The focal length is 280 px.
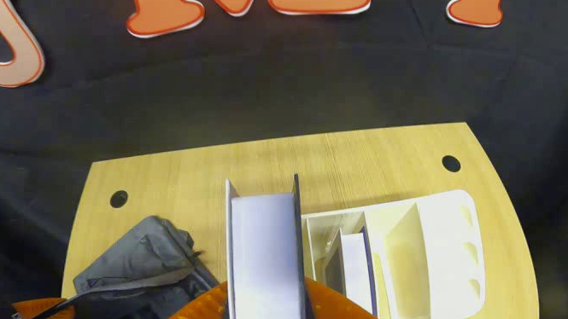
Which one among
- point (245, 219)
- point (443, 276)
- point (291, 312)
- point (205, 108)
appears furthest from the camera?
point (205, 108)

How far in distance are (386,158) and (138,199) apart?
641mm

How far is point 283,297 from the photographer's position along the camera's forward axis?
0.359 feet

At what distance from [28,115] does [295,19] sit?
68.2 centimetres

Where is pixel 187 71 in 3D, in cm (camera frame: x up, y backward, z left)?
(19.1, -46.6, 17.7)

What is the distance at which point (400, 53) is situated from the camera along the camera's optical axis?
46.6 cm

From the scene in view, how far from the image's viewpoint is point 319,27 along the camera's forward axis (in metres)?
0.41

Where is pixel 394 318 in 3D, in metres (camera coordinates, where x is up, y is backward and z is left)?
(-0.349, -0.420, -0.229)

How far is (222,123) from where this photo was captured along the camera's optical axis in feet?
2.04

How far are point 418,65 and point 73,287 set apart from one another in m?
0.96

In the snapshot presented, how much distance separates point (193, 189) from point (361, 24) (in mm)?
547

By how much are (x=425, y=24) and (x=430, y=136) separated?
0.39m

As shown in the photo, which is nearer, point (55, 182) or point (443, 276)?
point (443, 276)

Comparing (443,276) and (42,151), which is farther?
(42,151)

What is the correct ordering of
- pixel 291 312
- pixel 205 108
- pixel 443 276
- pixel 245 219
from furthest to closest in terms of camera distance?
1. pixel 205 108
2. pixel 443 276
3. pixel 245 219
4. pixel 291 312

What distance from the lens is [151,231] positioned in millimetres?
506

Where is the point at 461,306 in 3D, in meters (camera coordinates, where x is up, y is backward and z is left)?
(-0.246, -0.289, -0.281)

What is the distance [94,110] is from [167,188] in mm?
290

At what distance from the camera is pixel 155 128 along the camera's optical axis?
60.5 cm

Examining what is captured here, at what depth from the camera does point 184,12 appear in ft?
1.12

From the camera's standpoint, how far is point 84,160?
67.5cm

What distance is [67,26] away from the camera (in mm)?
305

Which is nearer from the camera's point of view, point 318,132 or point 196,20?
point 196,20
